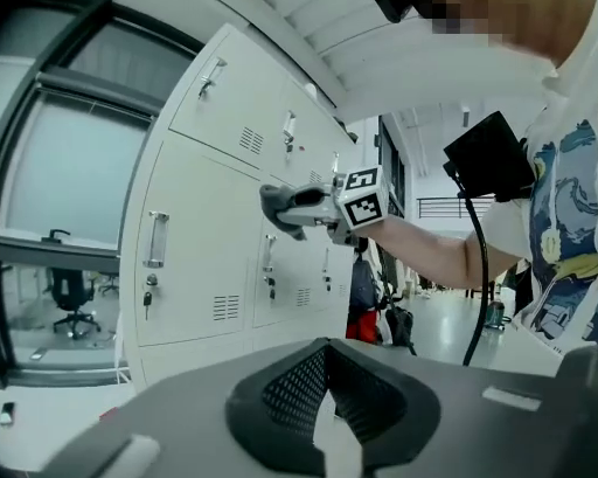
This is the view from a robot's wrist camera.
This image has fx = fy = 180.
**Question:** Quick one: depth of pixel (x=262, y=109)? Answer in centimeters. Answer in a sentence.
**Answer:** The z-distance from the camera to pixel (x=262, y=109) is 49.1 cm.

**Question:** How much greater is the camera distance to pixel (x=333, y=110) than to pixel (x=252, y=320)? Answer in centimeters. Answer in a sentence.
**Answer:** With pixel (x=252, y=320) set to zero depth, pixel (x=333, y=110) sits at 112.8 cm.

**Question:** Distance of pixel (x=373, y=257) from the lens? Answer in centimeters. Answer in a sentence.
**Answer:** From the look of it, pixel (x=373, y=257) is 135.7 cm from the camera.

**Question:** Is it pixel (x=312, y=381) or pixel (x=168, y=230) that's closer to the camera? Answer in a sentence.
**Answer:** Looking at pixel (x=312, y=381) and pixel (x=168, y=230), the camera sits closer to pixel (x=312, y=381).

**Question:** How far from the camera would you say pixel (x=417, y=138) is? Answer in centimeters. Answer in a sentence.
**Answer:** In camera coordinates, pixel (x=417, y=138) has a depth of 398.6 cm.

